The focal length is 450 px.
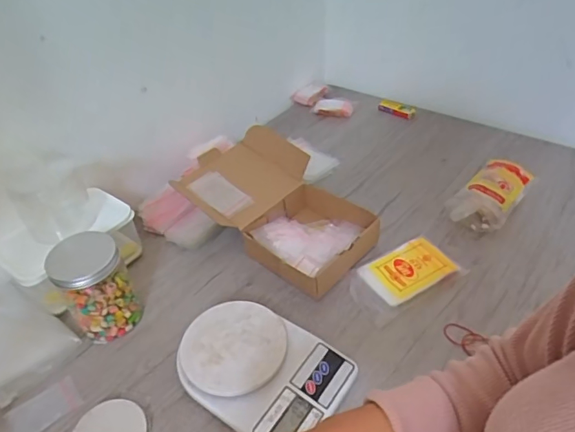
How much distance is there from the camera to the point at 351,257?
0.675m

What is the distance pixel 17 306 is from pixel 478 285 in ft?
2.257

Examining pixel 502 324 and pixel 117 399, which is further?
pixel 502 324

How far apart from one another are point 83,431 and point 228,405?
169 mm

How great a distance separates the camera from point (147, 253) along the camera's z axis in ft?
2.564

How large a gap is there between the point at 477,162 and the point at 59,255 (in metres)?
0.748

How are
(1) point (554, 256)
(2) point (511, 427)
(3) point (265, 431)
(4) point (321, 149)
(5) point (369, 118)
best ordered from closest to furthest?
(2) point (511, 427)
(3) point (265, 431)
(1) point (554, 256)
(4) point (321, 149)
(5) point (369, 118)

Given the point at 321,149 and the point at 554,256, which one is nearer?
the point at 554,256

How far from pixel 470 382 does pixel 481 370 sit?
1.7 centimetres

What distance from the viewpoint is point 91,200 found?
744 millimetres

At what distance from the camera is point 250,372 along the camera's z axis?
53.9 centimetres

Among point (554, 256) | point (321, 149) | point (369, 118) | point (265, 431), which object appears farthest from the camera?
point (369, 118)

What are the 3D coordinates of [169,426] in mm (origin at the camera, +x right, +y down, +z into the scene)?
(-141, 252, 542)

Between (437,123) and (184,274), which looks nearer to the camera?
(184,274)

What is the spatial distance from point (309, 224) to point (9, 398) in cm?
49.7

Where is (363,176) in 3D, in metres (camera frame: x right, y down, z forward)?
(0.150, -0.079, 0.896)

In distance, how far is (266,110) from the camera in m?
1.158

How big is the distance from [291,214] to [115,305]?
0.320 m

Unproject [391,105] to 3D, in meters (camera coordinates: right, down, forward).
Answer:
(0.248, -0.265, 1.082)

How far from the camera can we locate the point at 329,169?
91.4 centimetres

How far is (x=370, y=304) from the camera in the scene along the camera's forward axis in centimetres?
64.7

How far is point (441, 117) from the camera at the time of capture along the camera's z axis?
3.448 ft

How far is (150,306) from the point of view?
0.691m
